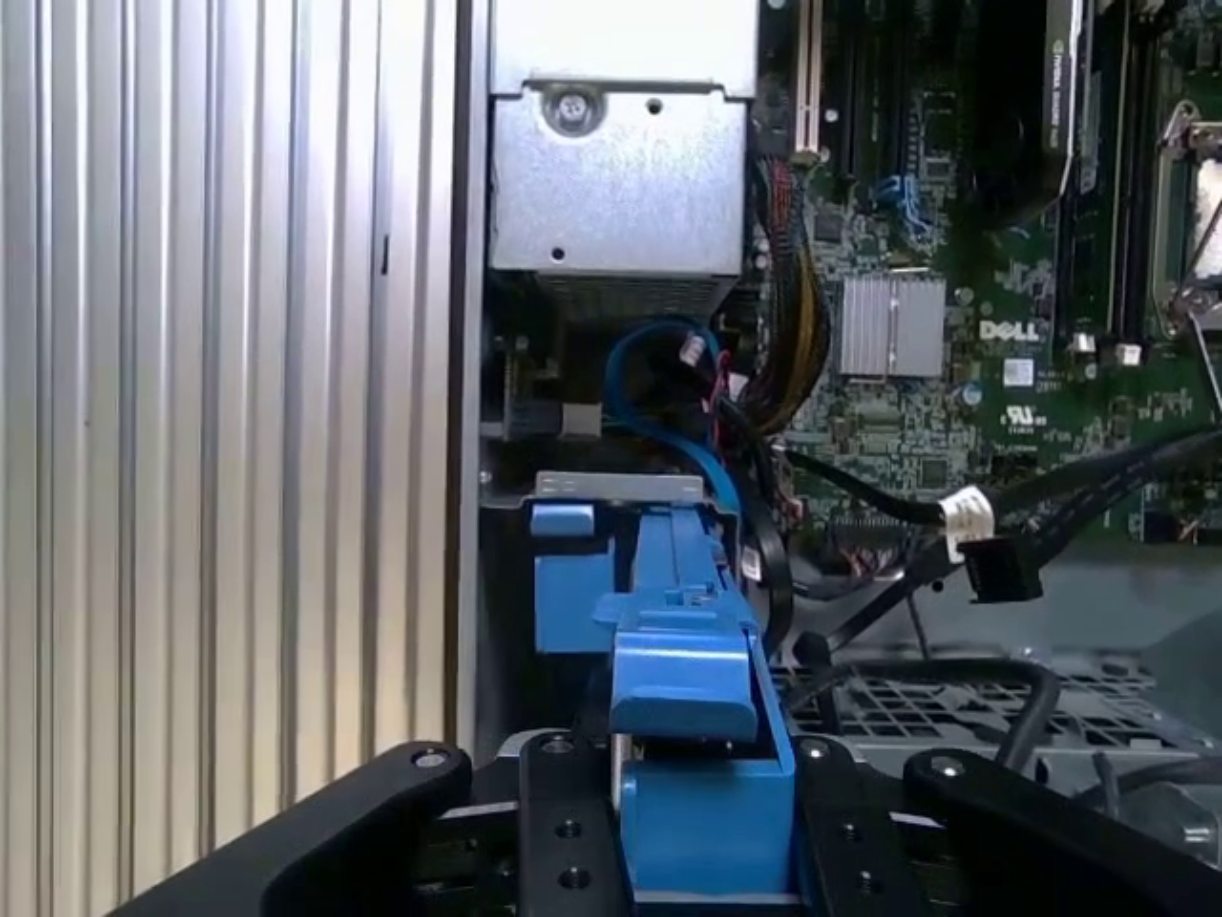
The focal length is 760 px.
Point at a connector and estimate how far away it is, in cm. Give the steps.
Location: (1003, 572)
Endpoints: (970, 577), (1038, 563)
Size in the image = sqrt((1038 - 970)^2 + (577 - 563)^2) = 69 px
True size ≈ 1.5 cm
Depth = focal length * true size / size in the image = 760 * 1.5 / 69 = 16.5 cm
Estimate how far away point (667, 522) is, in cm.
19.8
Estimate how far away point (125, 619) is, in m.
0.36
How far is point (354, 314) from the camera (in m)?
0.35
